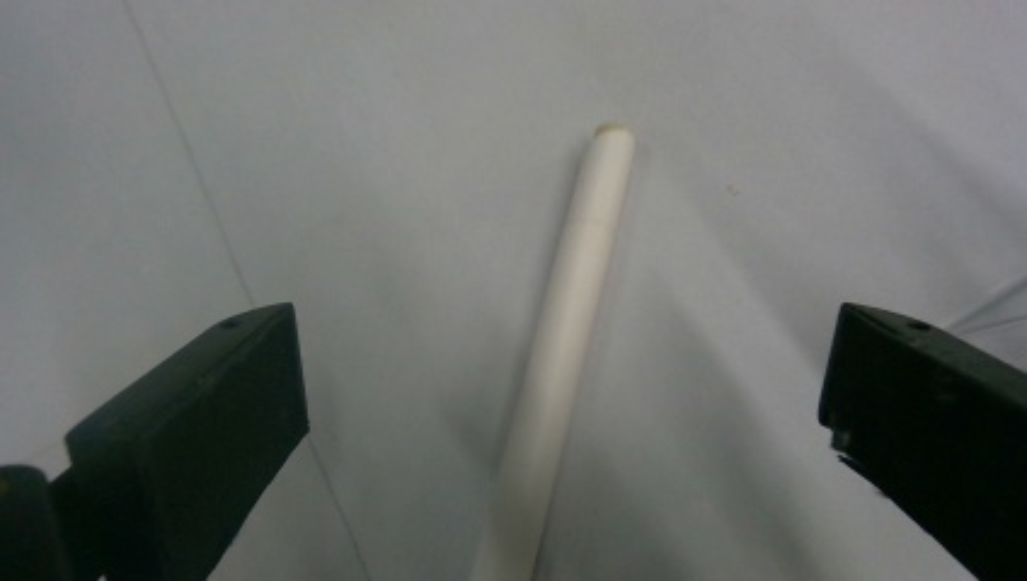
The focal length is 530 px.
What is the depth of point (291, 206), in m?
0.143
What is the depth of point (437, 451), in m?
0.124
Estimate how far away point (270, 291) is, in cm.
13.7
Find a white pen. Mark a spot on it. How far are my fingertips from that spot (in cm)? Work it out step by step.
Where the fingertips would meet: pixel (554, 320), depth ≈ 11.2 cm
White pen: pixel (563, 352), depth ≈ 12.4 cm
Ahead = object depth - fingertip depth = 12.4 - 11.2 = 1.2 cm
Right of the fingertips ≈ 0.3 cm
Down from the fingertips ≈ 0.8 cm
Straight-line distance = sqrt(ahead^2 + right^2 + down^2) = sqrt(1.2^2 + 0.3^2 + 0.8^2) = 1.5 cm
